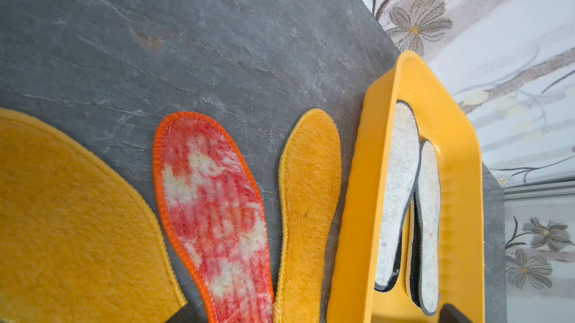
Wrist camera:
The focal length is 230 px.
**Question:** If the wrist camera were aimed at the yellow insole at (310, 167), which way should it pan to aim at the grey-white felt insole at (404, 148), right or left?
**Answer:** right

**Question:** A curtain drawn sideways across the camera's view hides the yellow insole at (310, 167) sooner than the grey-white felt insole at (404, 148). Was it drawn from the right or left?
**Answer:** left

